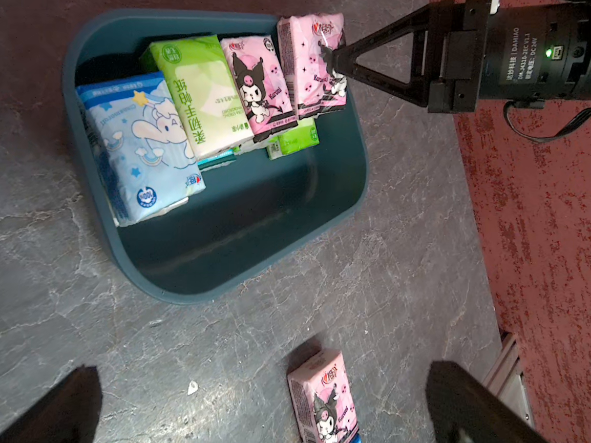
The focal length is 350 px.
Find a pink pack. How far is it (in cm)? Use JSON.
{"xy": [318, 381], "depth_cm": 29.9}
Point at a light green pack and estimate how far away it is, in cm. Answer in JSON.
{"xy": [192, 63], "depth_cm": 22.6}
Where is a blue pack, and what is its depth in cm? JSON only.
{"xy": [137, 135], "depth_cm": 19.1}
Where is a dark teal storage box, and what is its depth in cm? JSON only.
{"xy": [267, 206], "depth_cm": 32.3}
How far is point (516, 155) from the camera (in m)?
0.636
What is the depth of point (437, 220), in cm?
54.7
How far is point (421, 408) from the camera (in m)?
0.442
